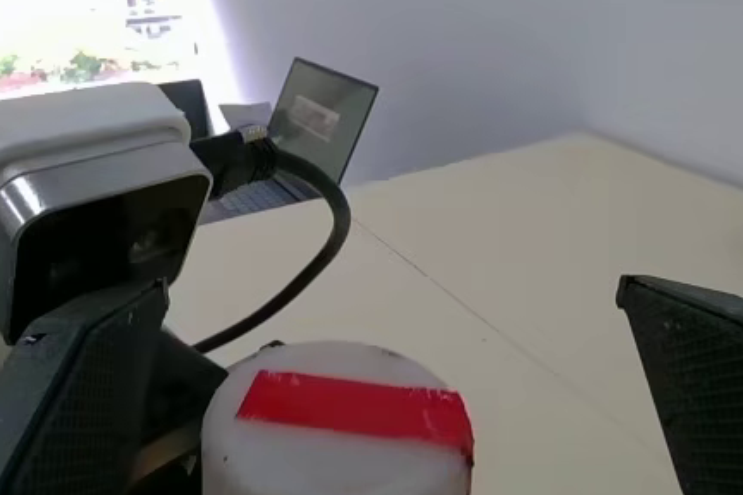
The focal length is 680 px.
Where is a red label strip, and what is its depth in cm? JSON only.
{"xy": [301, 399], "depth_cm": 9.7}
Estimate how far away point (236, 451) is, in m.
0.09
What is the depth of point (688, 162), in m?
0.71
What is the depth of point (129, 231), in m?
0.13
